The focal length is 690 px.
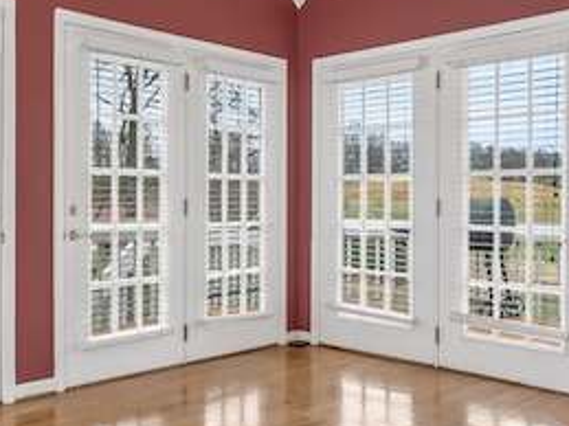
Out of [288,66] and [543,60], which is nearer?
[543,60]

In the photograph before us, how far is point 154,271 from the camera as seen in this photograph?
14.2ft

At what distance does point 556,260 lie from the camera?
4.19m

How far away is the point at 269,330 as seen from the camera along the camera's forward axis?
5117 millimetres

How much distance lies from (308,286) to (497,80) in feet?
6.51

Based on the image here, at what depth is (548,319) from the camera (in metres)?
4.22

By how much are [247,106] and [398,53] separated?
1.10 meters

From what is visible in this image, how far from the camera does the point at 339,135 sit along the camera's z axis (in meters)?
5.12

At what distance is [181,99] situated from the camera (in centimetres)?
441

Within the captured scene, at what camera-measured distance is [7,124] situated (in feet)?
11.3

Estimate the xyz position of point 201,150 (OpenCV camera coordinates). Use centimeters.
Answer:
(-57, -43, 456)

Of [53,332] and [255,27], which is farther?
[255,27]

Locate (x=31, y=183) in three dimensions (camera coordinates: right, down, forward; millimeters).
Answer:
(-1394, -164, 3609)

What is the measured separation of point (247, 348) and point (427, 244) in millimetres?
1435

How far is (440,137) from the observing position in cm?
461

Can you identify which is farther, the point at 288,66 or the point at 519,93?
the point at 288,66

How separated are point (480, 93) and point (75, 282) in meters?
2.73

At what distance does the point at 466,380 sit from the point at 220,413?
1637mm

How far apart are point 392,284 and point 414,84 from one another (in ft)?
4.46

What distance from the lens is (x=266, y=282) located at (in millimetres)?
5098

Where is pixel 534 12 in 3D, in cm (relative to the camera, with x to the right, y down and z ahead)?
(143, -118, 421)
